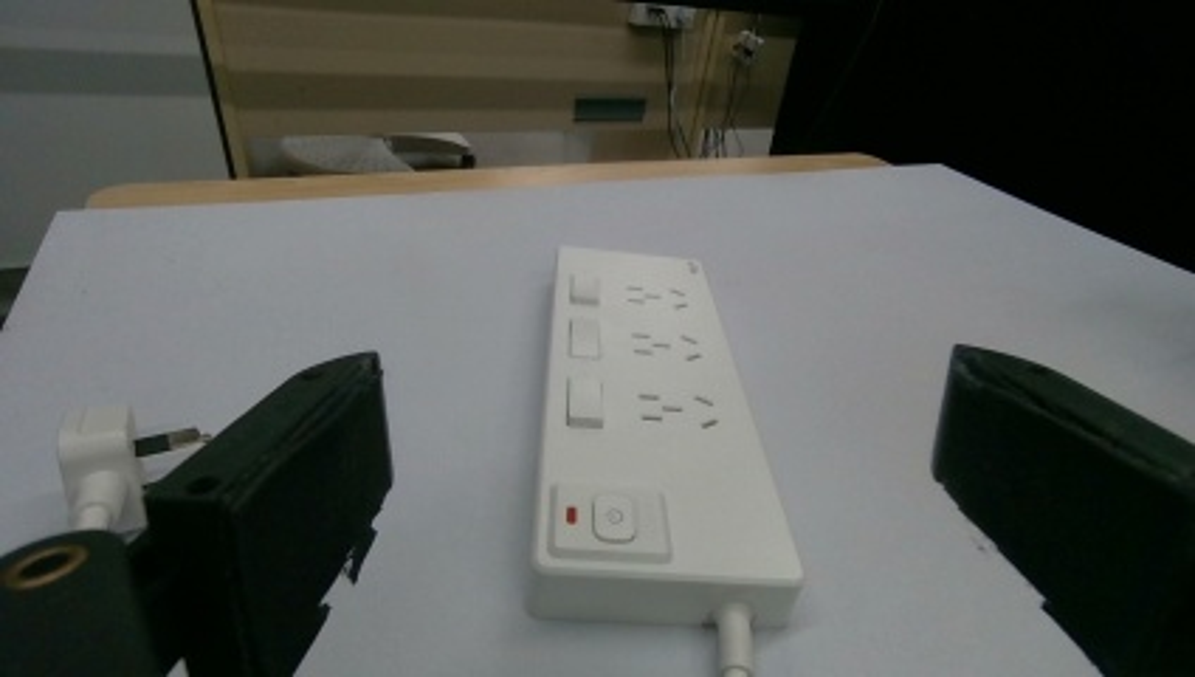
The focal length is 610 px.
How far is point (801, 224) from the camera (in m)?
0.496
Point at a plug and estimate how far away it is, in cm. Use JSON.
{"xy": [100, 458], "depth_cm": 18.3}
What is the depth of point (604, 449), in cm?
22.7
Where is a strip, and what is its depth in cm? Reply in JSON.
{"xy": [663, 438], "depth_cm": 23.5}
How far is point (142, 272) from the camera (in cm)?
32.1
